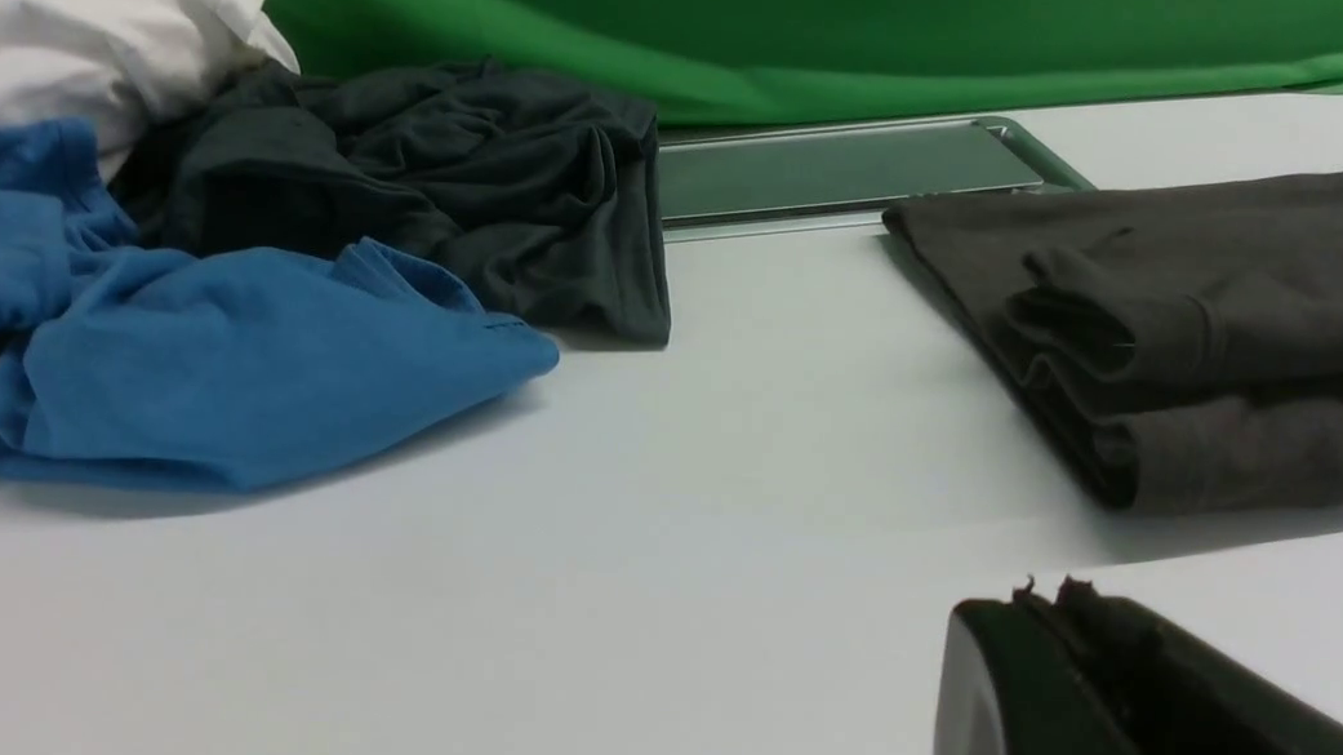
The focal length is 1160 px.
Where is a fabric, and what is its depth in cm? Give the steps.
Pixel: (479, 163)
Edge pixels: (178, 124), (659, 222)
Span in the image = √((659 − 178)² + (222 − 124)²) = 491 px
Actual span ≈ 21.9 cm
Distance from the camera = focal length × actual span ÷ span in the image = 1160 × 21.9 ÷ 491 = 51.7 cm
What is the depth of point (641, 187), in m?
0.55
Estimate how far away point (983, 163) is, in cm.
59.6
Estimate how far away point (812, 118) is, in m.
0.65
